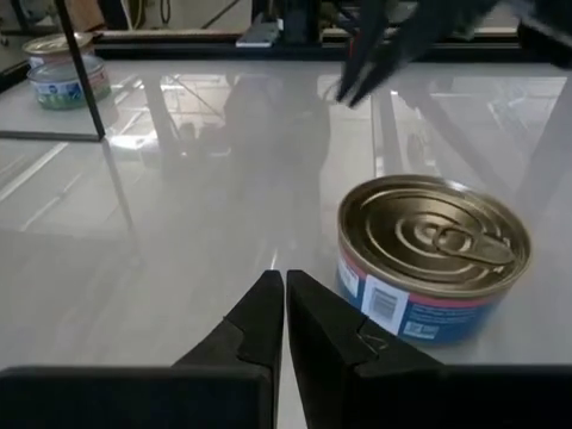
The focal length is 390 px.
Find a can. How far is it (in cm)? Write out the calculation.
Position in the image: (434, 243)
Edges: (349, 193), (495, 307)
Size in pixels = √((495 - 349)² + (307 - 193)²) = 185 px
Real size ≈ 7.9 cm
Distance from the camera = focal length × real size / size in pixels = 390 × 7.9 / 185 = 16.7 cm
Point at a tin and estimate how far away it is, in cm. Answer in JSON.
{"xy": [45, 49], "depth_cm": 43.0}
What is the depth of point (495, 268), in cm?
15.8
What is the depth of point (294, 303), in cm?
8.6
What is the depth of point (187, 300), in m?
0.217
